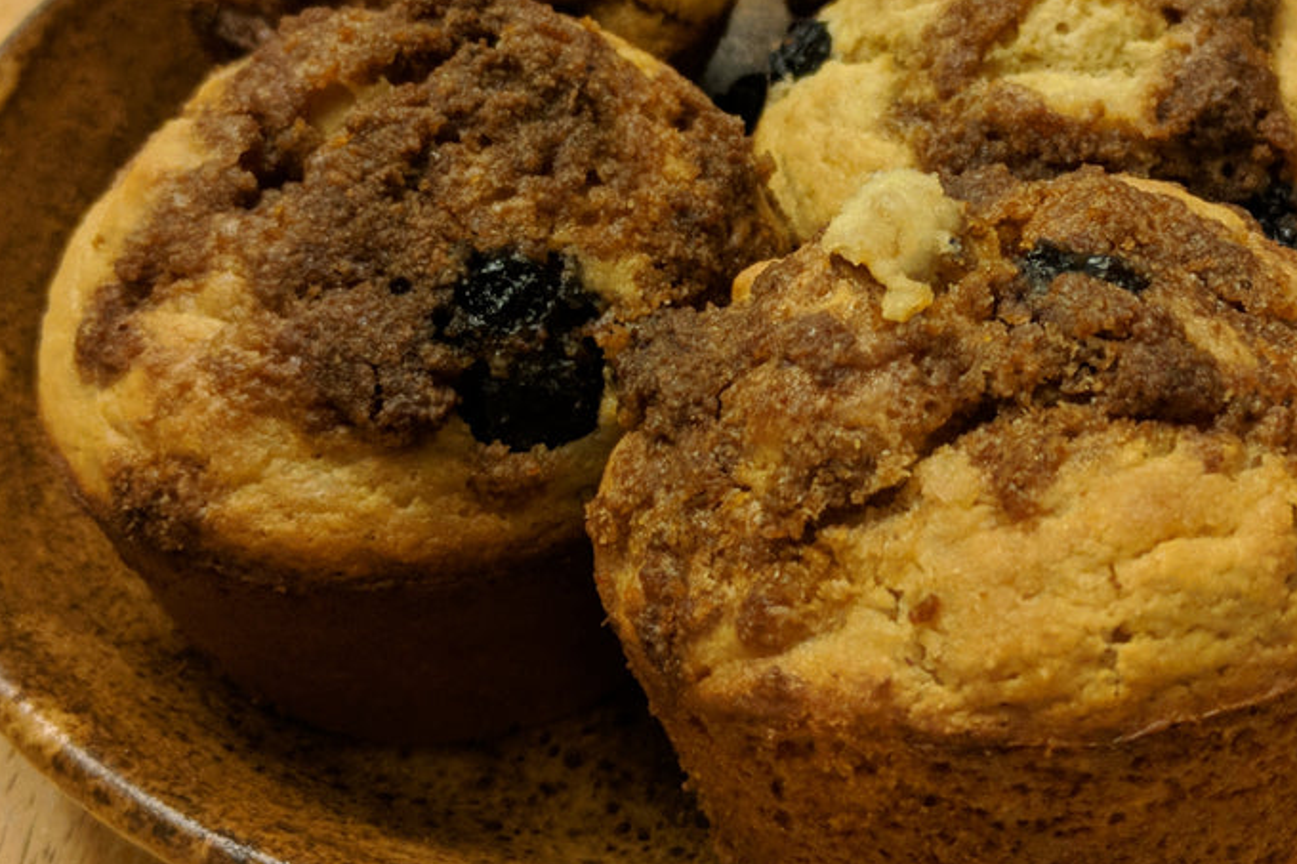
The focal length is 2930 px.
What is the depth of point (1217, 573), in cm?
23.8
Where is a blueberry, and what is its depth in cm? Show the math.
Position in the image: (525, 351)
Endpoints: (502, 248), (544, 443)
Size in pixels = sqrt((544 - 502)**2 + (443 - 248)**2) = 199 px
Actual size ~ 1.9 cm
Distance from the camera = focal length * actual size / size in pixels = 2930 * 1.9 / 199 = 28.0 cm
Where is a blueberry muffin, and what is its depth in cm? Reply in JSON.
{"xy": [1027, 567], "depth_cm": 23.9}
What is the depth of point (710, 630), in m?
0.246
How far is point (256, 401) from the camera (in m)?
0.273
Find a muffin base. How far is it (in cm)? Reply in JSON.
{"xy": [1049, 811], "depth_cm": 24.1}
